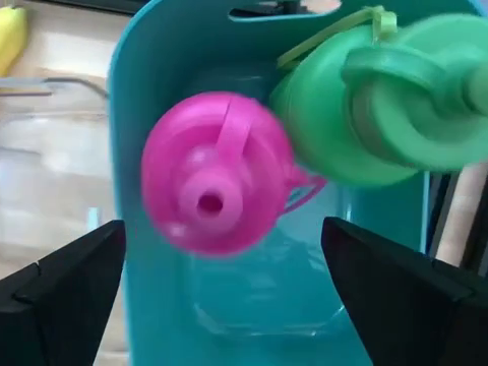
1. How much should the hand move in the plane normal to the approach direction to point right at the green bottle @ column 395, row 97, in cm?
right 5.1 / up 4.4
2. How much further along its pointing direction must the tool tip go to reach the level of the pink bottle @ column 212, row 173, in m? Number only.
0.012
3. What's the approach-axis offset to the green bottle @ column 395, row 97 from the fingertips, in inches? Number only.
0.4
